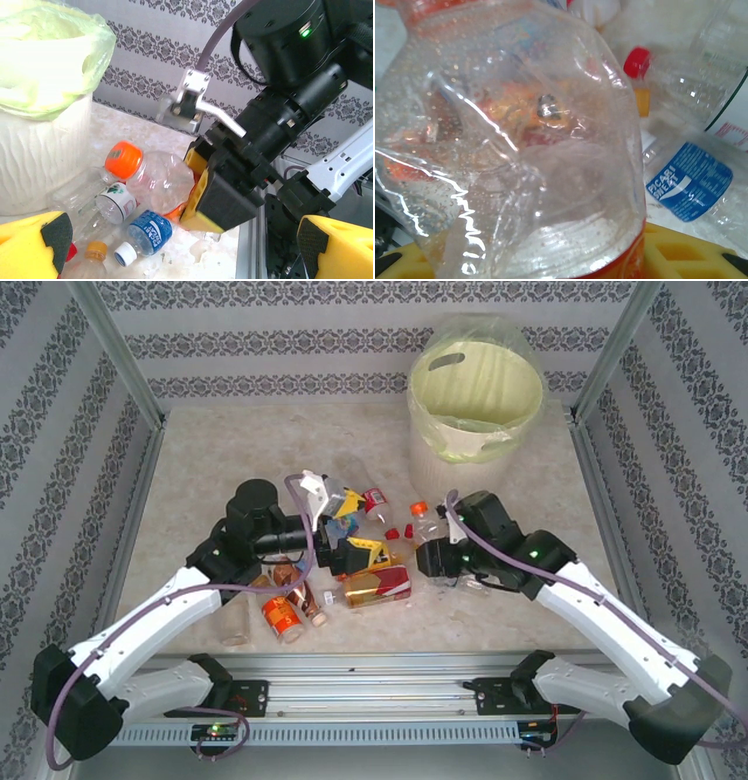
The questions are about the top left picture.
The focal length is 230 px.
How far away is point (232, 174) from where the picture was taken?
194mm

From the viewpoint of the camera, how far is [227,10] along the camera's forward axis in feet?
1.88

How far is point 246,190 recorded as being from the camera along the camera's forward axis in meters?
0.20

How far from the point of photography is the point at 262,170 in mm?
188

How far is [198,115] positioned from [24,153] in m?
0.26

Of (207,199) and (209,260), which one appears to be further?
(209,260)

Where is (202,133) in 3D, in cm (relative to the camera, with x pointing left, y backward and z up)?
(-6.6, -76.0, 2.5)

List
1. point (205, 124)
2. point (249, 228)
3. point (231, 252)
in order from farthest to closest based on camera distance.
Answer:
point (205, 124) → point (249, 228) → point (231, 252)

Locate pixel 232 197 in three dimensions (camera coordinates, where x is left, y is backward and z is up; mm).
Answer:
(-42, -191, -47)

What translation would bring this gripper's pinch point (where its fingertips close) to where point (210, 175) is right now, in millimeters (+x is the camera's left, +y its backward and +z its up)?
(-23, -97, 6)

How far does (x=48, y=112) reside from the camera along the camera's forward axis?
11.43 inches

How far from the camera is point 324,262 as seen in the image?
0.255 feet

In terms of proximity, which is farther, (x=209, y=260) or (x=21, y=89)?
(x=209, y=260)

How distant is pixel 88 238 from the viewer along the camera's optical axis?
37.9 centimetres

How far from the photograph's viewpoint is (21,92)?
25.4 centimetres

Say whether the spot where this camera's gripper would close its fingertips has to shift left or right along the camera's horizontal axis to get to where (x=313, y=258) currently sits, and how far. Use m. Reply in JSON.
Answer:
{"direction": "right", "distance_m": 0.048}

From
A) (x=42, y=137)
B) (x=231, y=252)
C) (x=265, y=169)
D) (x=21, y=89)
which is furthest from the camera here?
(x=231, y=252)

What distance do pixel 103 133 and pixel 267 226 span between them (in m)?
0.46

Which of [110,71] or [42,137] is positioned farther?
[110,71]

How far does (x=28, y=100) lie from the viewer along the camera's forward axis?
26.3 cm

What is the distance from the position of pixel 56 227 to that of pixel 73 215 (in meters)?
0.33

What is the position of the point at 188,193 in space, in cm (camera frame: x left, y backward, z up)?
(-0.5, -20.4, -4.6)

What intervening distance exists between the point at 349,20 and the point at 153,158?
0.614ft

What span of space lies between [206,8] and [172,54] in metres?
0.15

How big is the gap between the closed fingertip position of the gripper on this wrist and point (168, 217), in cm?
13.0

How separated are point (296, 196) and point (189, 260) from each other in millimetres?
217

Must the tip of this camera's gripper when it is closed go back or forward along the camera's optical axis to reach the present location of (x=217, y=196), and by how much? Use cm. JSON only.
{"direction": "forward", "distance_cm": 9.5}
